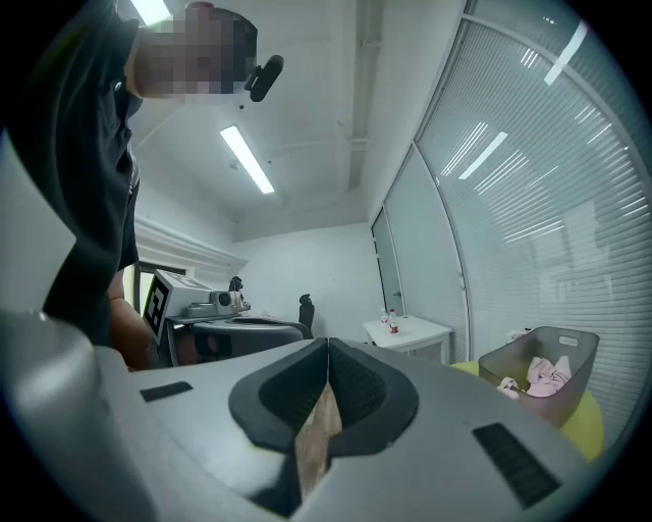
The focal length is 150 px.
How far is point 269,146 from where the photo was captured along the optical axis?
6.547 ft

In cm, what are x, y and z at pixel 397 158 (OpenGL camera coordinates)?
(77.0, 110.7, -140.5)

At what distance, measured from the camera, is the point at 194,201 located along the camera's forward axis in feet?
6.991

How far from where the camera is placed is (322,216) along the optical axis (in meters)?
3.198

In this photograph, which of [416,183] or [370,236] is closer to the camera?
[416,183]

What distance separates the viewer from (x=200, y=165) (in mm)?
1888

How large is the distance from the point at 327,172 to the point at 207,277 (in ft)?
10.185

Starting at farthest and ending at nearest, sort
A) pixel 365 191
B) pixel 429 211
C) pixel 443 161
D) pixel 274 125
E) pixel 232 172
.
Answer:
pixel 365 191 > pixel 232 172 > pixel 274 125 > pixel 429 211 > pixel 443 161

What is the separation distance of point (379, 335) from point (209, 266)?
309.6 cm

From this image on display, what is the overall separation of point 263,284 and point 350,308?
1.832 m

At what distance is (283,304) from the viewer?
2.929 m

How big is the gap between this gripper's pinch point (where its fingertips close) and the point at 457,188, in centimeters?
120.9

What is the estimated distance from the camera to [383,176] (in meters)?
1.890

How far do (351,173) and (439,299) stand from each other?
286.0 cm

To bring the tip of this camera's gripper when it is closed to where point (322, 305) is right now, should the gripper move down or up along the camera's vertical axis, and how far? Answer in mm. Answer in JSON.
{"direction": "down", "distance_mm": 811}

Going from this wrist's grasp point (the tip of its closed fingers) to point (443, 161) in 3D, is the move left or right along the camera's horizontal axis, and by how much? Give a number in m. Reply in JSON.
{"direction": "right", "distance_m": 0.837}

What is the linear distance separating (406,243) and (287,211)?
2596 millimetres

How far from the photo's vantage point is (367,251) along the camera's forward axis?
2.996m

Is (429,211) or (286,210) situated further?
(286,210)

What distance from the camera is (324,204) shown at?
10.668 ft

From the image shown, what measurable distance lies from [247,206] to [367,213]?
2.729 meters

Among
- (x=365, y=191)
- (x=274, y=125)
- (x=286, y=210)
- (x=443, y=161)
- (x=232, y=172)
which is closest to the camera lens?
(x=443, y=161)

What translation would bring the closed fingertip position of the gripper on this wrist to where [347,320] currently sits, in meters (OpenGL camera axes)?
(0.407, -1.096, -2.695)

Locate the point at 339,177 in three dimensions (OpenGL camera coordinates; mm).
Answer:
(259, 1662, -2872)

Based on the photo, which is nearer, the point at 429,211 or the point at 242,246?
the point at 429,211

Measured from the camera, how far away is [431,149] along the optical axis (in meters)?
0.904

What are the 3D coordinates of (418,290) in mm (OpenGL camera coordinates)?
(962, -313, -1467)
